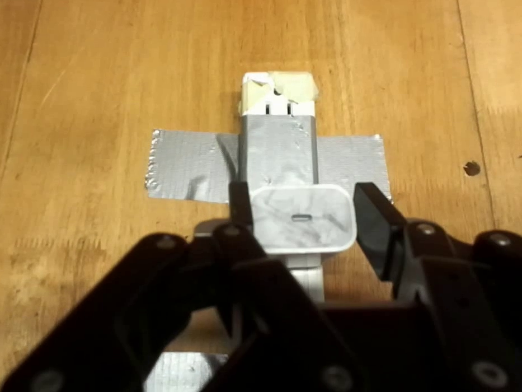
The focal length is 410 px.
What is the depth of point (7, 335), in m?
0.239
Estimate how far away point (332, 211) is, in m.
0.161
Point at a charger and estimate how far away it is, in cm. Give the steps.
Position in the image: (302, 228)
Opposite edges: (302, 185), (303, 254)
Size in the image = √((303 - 302)² + (254 - 185)²) = 69 px
Physical size ≈ 2.8 cm
Distance from the camera = focal length · physical size / size in the image = 410 · 2.8 / 69 = 16.6 cm
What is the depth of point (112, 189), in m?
0.265
